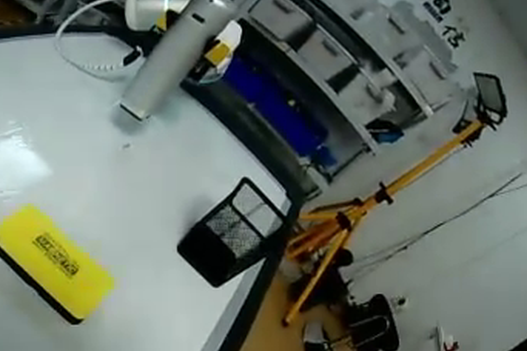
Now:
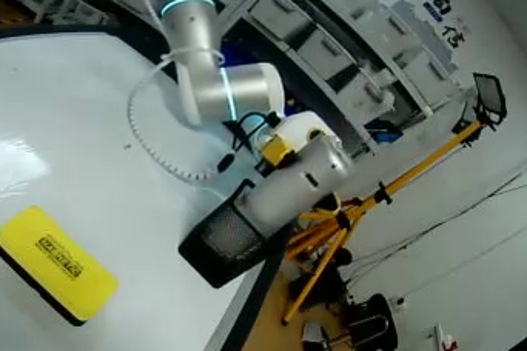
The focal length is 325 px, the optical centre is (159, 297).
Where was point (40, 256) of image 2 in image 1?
[38, 254]
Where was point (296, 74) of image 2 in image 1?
[297, 75]
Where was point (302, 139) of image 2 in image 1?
moved
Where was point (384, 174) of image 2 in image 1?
[385, 175]
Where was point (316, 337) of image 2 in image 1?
[317, 338]
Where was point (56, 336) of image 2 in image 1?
[54, 335]
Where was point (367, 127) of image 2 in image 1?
[368, 127]
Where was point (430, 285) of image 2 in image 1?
[431, 286]
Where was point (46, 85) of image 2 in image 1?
[46, 85]
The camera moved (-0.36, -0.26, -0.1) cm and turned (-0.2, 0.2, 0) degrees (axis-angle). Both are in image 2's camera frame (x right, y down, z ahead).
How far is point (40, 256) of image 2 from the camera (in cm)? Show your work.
Same point in image 1: (38, 254)
Lens distortion: too large to triangulate
Depth by eye ≈ 25.3 cm
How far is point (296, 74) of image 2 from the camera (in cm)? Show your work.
Same point in image 1: (297, 75)
Lens distortion: too large to triangulate
Depth by eye ≈ 153.9 cm
